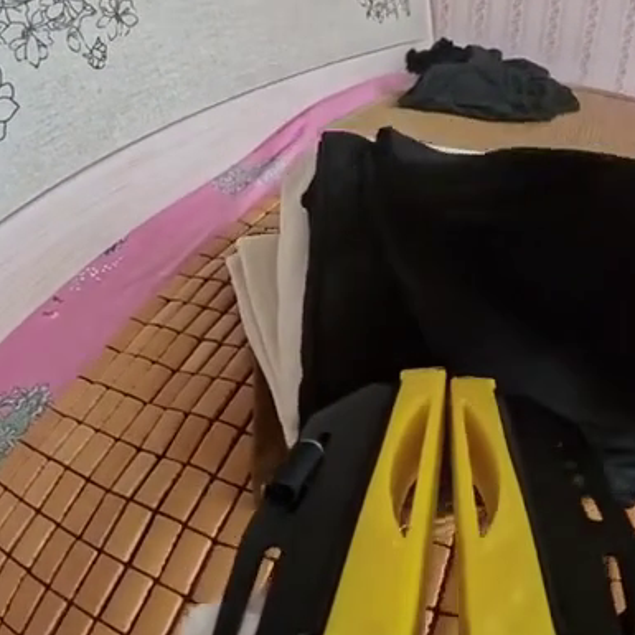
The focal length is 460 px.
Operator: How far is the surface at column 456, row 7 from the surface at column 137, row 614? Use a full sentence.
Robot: The vector from the surface at column 456, row 7 to the surface at column 137, row 614 has a length of 175.2cm.
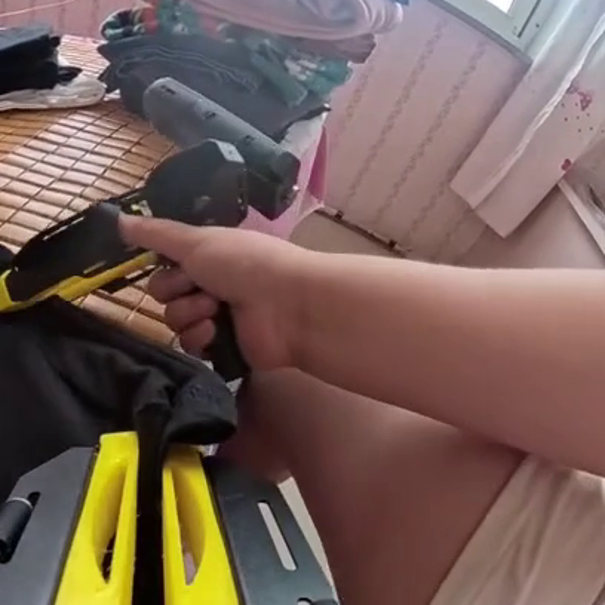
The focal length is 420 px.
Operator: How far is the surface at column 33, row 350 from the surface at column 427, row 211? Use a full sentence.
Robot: The vector from the surface at column 33, row 350 to the surface at column 427, row 211 has a length of 162.3cm.
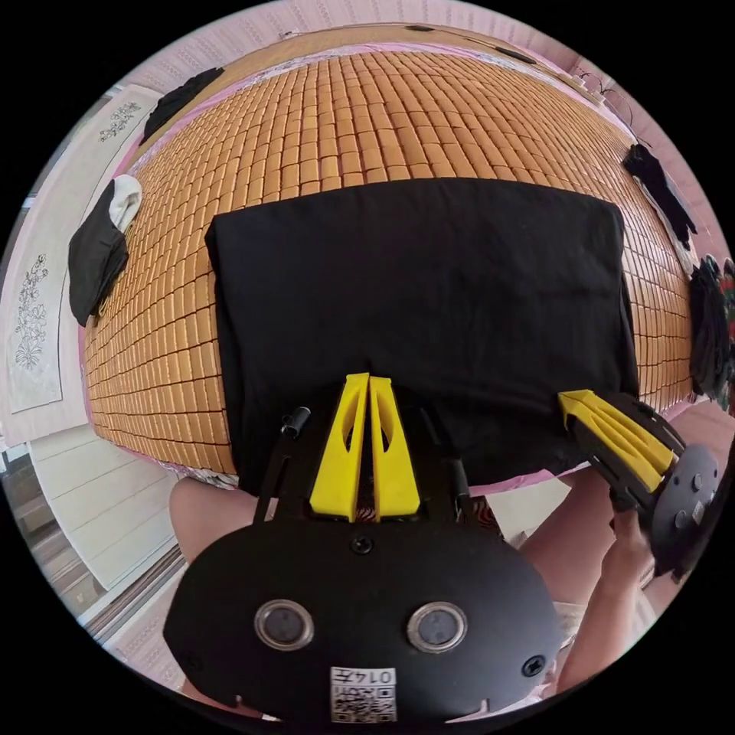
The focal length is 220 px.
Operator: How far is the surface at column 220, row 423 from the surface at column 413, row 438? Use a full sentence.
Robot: The vector from the surface at column 220, row 423 to the surface at column 413, row 438 has a length of 23.3cm.
